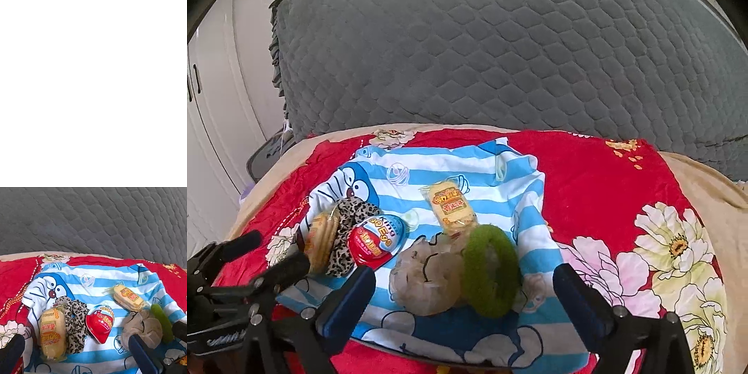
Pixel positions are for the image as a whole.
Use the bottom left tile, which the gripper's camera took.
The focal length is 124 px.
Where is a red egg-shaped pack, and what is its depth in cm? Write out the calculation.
Position in the image: (100, 323)
Edges: (85, 316), (111, 328)
Size in pixels = √((111 − 85)² + (328 − 316)²) = 29 px
Actual size ≈ 4.8 cm
Distance from the camera = focal length × actual size / size in pixels = 124 × 4.8 / 29 = 20.5 cm
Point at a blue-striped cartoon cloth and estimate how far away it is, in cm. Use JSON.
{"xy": [99, 286], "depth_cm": 29.4}
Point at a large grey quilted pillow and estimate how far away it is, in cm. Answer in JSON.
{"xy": [79, 211], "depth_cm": 38.9}
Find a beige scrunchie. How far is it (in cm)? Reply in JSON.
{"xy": [142, 330], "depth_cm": 18.8}
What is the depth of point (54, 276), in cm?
27.2
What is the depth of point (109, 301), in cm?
27.9
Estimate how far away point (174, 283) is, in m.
0.337
